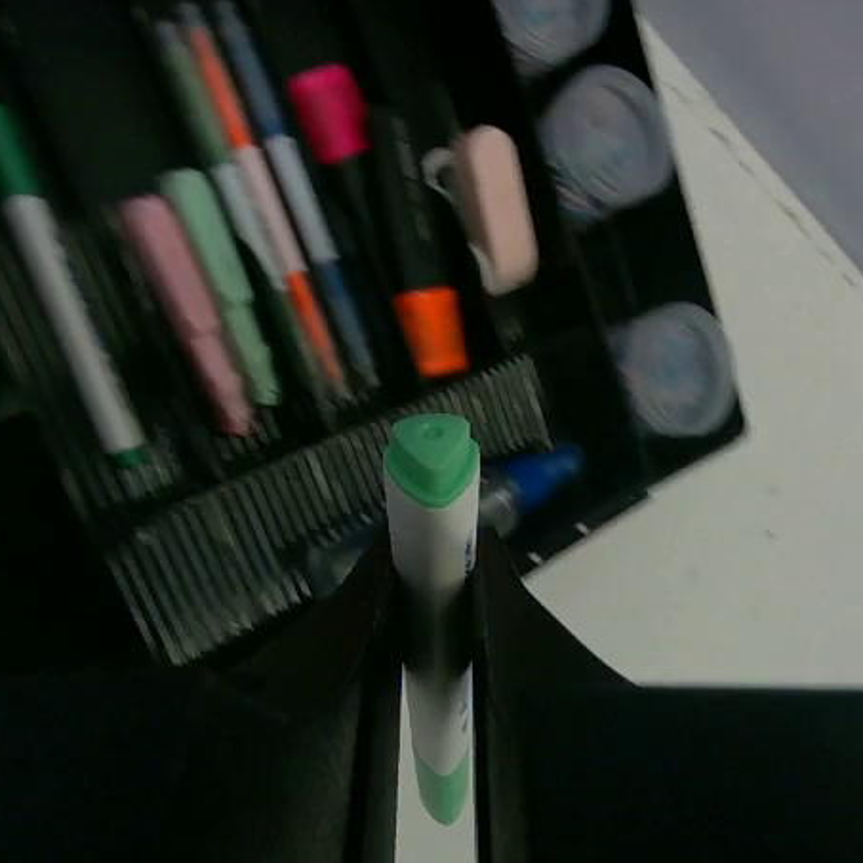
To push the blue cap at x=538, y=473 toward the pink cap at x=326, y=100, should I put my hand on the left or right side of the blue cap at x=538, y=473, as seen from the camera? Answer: Right.
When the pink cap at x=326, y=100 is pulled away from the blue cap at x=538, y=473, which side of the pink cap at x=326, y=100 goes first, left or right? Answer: Left.
